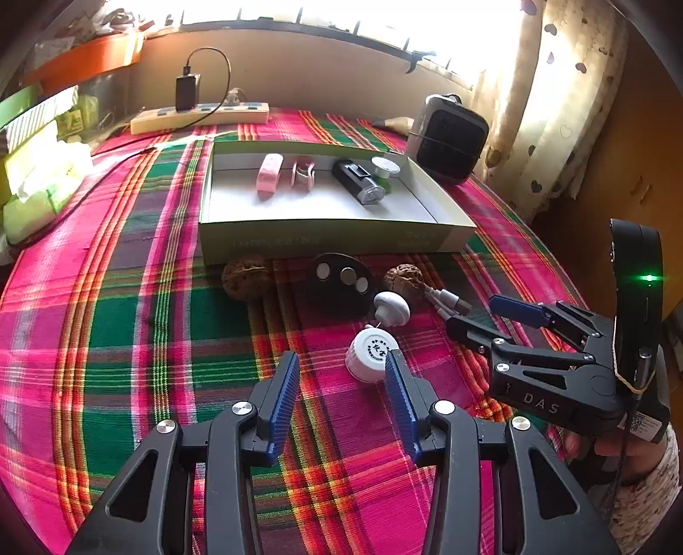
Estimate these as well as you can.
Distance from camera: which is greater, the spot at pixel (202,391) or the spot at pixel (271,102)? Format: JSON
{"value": "spot at pixel (271,102)"}
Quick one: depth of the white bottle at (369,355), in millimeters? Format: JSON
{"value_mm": 134}
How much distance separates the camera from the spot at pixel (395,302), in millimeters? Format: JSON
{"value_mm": 154}
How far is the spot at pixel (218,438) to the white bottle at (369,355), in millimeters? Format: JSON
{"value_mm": 89}
